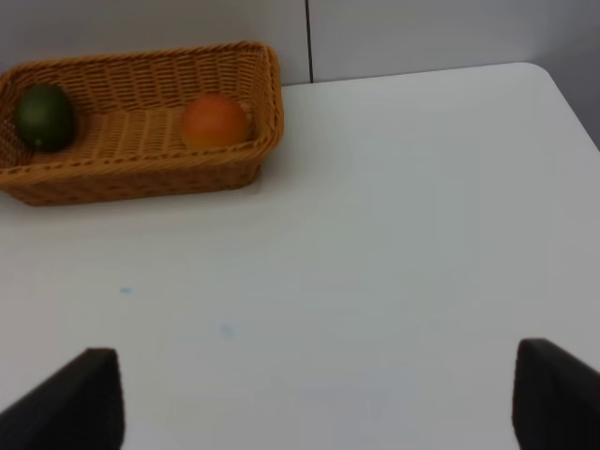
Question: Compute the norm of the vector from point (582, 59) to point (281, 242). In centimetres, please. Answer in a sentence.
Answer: They're about 44.8 cm apart.

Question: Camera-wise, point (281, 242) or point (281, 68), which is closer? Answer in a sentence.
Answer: Point (281, 242) is nearer.

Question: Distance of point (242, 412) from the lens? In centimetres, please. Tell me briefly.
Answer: Depth: 39.4 cm.

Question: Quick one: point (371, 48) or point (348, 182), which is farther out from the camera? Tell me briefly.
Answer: Probably point (371, 48).

